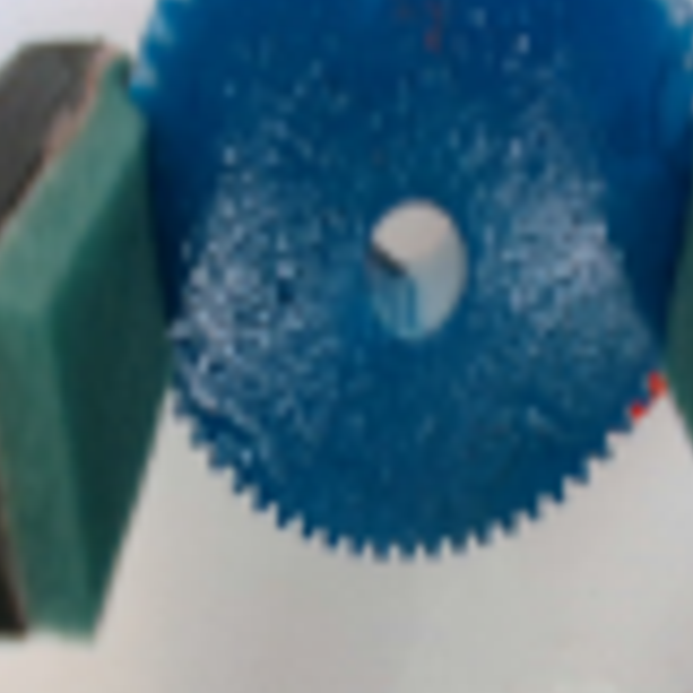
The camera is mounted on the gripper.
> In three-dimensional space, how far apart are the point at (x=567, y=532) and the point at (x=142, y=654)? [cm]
28.8 centimetres
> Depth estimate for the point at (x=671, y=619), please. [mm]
426 millimetres
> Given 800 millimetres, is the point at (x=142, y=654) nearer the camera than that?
yes
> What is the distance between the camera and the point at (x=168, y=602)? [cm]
38.9 centimetres
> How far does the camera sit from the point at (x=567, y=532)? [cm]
38.3 centimetres
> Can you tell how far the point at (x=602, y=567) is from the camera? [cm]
39.9 centimetres
